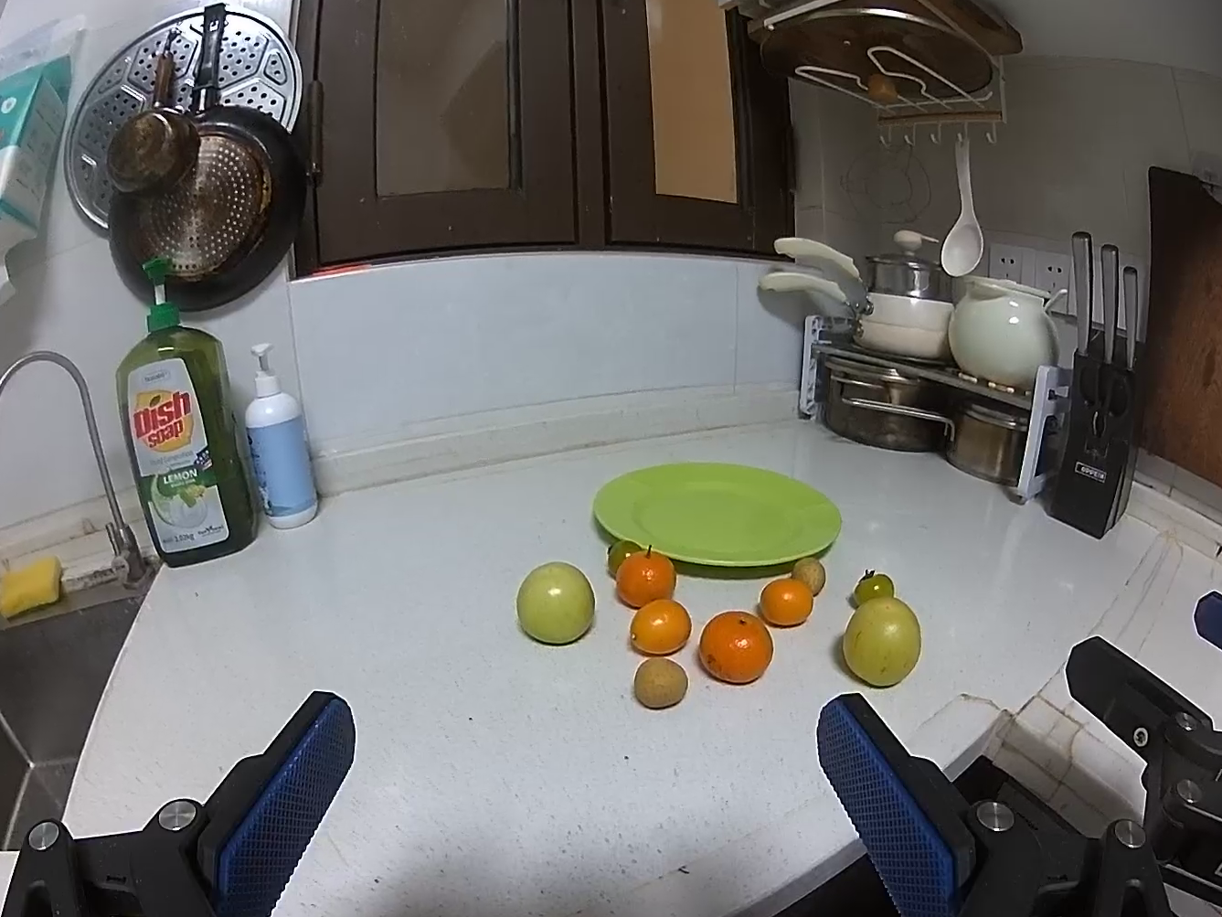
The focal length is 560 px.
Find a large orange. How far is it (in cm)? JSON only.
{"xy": [737, 648], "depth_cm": 29.1}
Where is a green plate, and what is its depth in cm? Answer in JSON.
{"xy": [727, 516], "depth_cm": 50.0}
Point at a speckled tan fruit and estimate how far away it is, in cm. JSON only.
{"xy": [661, 681], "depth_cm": 28.0}
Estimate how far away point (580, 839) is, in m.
0.216
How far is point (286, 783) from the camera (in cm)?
7.7
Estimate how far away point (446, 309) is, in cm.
58.0
